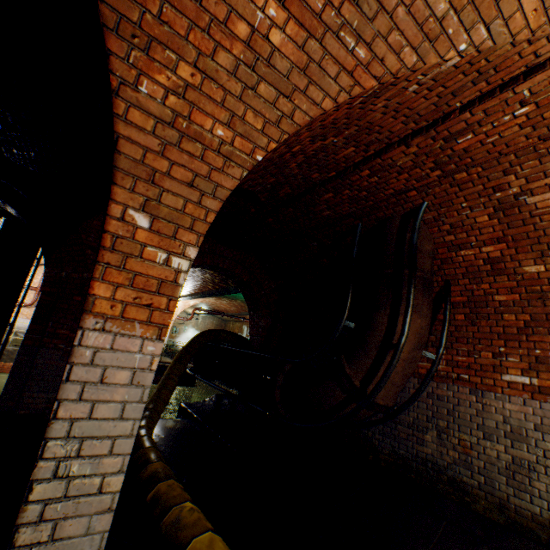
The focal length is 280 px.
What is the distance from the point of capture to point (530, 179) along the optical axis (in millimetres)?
3150

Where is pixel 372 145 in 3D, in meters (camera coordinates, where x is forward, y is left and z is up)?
(3.24, -1.15, 1.52)

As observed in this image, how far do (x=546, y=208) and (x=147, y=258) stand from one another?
435cm

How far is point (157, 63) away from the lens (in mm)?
1578

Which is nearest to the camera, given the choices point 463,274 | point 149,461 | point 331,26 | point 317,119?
point 331,26

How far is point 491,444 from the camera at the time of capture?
3.79 m

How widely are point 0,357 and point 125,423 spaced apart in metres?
10.1

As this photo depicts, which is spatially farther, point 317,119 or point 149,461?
point 149,461

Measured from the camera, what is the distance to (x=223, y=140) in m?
1.87

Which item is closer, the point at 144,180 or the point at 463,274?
the point at 144,180

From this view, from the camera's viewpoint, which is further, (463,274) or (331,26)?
(463,274)

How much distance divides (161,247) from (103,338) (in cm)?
62

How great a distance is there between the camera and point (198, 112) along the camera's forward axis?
175 centimetres

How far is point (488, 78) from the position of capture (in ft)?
7.63

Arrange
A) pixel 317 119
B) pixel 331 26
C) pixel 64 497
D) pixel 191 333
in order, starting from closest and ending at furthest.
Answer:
1. pixel 64 497
2. pixel 331 26
3. pixel 317 119
4. pixel 191 333

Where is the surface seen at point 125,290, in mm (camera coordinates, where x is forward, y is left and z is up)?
(1638, 893, -90)

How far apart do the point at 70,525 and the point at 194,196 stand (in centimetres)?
193

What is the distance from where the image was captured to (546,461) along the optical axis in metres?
3.34

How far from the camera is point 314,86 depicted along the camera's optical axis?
1.94 meters

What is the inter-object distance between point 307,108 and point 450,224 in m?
3.14

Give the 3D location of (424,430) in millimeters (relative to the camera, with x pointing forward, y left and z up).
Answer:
(4488, -2433, -2546)

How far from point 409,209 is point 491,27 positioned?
2480mm

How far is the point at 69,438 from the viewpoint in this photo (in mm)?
1435
